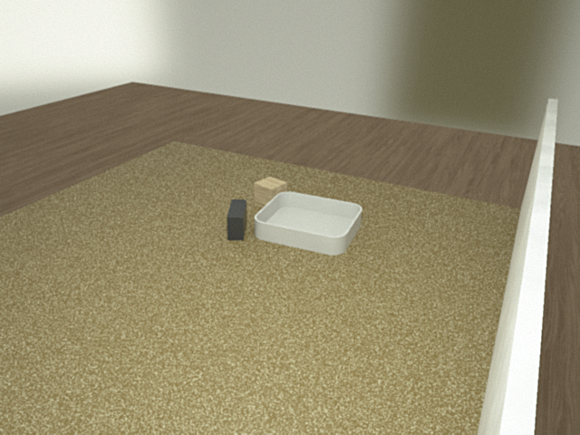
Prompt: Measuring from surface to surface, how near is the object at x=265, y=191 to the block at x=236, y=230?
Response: 82 mm

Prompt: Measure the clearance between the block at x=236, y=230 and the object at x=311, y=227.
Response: 23 mm

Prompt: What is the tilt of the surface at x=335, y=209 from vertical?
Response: 0°

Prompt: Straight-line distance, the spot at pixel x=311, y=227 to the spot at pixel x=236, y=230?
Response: 186 mm

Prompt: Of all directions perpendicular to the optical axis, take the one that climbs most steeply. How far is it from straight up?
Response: 27°

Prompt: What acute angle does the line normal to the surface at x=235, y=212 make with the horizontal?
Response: 90°

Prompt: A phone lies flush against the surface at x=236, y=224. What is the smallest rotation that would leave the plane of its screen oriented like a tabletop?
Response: 90°

